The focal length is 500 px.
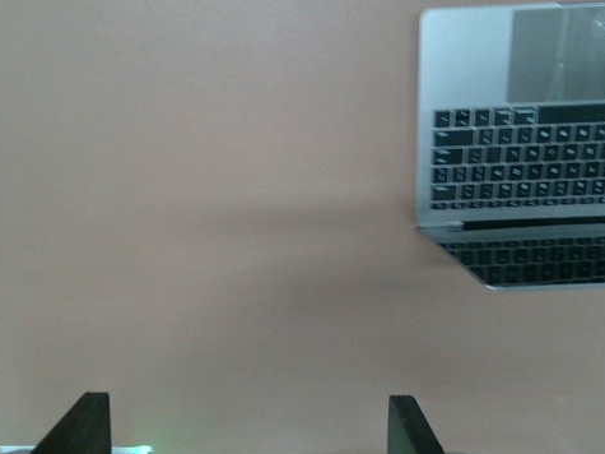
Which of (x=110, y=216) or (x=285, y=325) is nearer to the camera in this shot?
(x=110, y=216)

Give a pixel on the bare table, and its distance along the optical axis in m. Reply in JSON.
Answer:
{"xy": [125, 163], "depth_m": 0.494}

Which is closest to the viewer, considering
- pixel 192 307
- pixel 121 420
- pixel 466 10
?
pixel 466 10

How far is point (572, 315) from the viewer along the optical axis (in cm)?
55.5

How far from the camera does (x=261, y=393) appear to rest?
1.892 ft

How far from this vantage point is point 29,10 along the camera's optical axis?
44.9cm

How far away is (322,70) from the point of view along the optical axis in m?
0.472

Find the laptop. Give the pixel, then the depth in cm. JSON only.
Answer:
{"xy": [558, 146], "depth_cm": 49.3}

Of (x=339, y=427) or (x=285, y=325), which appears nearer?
(x=285, y=325)

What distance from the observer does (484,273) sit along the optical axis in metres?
0.353

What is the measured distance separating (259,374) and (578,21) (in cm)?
48.4

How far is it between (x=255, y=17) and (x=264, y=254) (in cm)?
23.6

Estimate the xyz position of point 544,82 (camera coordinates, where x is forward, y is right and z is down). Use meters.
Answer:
(0.474, 0.230, -0.138)

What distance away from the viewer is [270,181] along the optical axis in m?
0.503

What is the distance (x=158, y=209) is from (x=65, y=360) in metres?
0.218

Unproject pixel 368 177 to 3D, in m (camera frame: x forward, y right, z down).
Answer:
(0.504, 0.066, -0.050)

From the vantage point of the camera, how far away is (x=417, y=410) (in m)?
0.140

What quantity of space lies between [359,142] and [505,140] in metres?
0.142

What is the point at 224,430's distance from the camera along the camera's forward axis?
0.591 meters
